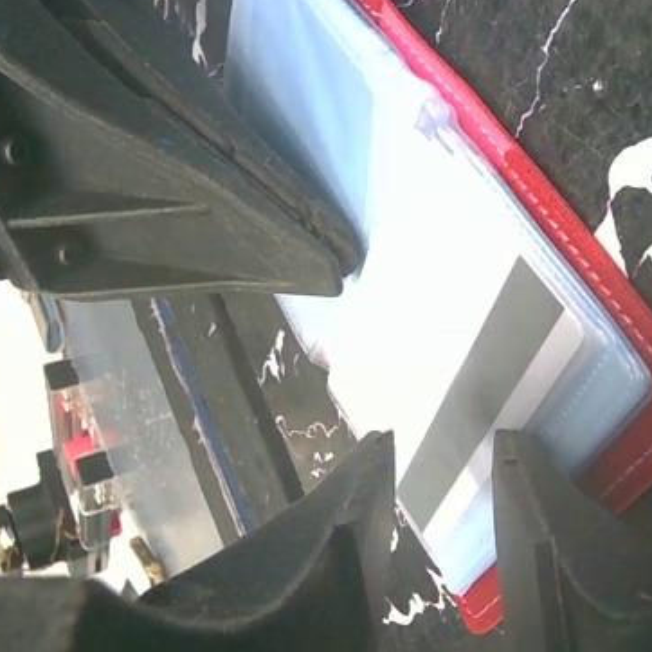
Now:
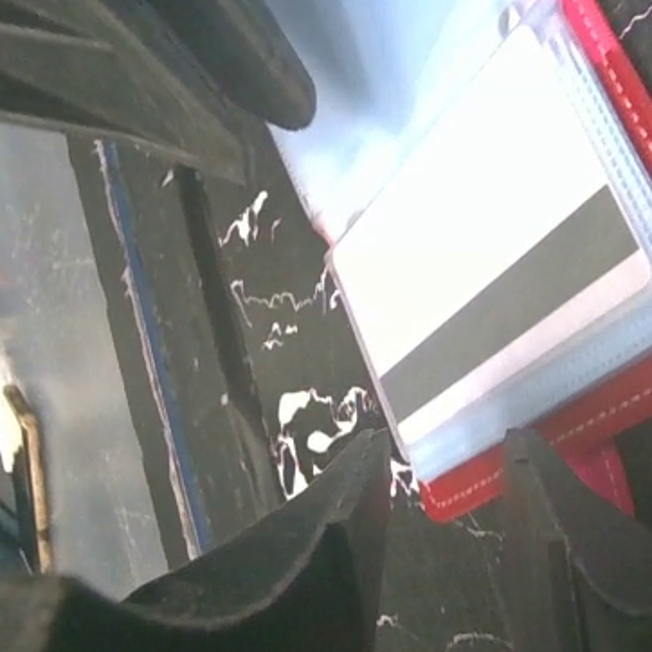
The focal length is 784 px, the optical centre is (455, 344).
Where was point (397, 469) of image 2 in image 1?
[435, 578]
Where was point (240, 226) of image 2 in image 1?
[270, 364]
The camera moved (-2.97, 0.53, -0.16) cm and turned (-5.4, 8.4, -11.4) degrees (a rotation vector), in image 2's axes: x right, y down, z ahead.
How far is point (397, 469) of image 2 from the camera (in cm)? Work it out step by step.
In image 1: (435, 578)
Lens distortion: small
With the camera's turn undone = (435, 578) rotated by (5.4, -8.4, 11.4) degrees = (282, 484)
Shift in x = 282 - 397 = -115 px
Pixels from centre = 282 - 455 = -173 px
Depth = (focal length * move right - pixels from centre * move ahead) / shift = (784 * (-2.97) - (-173) * (-0.16)) / (-115) = (-2328.48 - 27.68) / (-115) = -2356.16 / (-115) = 20.5 cm
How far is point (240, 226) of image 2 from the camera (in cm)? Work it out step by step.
In image 1: (270, 364)
Lens distortion: small
With the camera's turn undone = (270, 364) rotated by (5.4, -8.4, 11.4) degrees = (150, 239)
Shift in x = 150 - 240 = -90 px
Pixels from centre = 150 - 455 = -305 px
Depth = (focal length * move right - pixels from centre * move ahead) / shift = (784 * (-2.97) - (-305) * (-0.16)) / (-90) = (-2328.48 - 48.8) / (-90) = -2377.28 / (-90) = 26.4 cm
